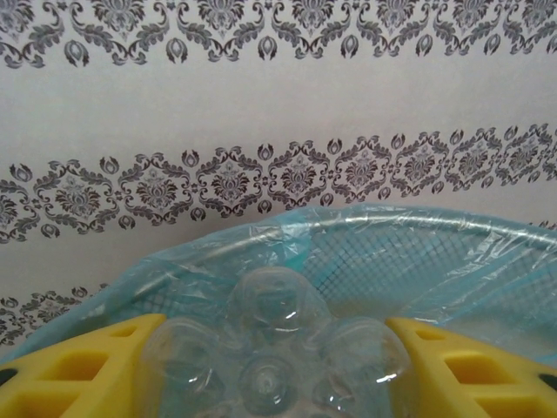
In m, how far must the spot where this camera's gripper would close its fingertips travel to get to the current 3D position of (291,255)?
0.038

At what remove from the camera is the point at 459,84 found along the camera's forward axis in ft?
0.918

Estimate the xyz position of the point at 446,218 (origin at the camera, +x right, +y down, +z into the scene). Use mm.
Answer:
(66, 2, 130)

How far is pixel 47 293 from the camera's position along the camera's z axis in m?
0.316

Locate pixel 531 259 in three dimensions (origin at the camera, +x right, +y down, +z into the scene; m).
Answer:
(0.101, 0.018, 0.132)

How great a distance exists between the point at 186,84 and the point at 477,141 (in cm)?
26.8

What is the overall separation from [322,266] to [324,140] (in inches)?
6.76

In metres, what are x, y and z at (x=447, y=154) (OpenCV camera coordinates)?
(0.166, -0.054, 0.323)

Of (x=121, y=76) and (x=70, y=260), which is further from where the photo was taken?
(x=70, y=260)

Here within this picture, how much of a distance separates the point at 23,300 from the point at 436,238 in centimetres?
35.5

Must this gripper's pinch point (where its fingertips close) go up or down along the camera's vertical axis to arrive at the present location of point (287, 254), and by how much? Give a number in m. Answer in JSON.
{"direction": "up", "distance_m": 0.019}

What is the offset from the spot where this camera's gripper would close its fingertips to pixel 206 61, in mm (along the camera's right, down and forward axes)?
(-45, -134, 133)

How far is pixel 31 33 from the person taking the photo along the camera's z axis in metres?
0.197

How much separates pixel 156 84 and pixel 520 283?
0.759 feet

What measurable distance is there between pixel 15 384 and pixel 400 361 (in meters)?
0.074

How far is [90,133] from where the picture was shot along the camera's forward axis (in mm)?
239

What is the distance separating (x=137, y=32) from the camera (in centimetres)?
20.8

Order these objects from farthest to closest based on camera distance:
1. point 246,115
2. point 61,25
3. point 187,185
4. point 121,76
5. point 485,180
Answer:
point 485,180 → point 187,185 → point 246,115 → point 121,76 → point 61,25

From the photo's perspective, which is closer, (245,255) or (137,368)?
(137,368)

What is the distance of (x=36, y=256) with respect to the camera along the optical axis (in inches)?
11.40

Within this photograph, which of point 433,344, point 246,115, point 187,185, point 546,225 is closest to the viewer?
point 433,344

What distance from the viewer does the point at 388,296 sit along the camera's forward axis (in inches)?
5.70

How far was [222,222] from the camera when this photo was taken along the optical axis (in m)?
0.313

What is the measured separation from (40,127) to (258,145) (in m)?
0.153

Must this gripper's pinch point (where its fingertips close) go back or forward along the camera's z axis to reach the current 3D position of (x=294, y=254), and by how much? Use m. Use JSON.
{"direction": "forward", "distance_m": 0.034}

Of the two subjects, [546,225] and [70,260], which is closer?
[70,260]

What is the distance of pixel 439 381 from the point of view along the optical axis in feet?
0.213
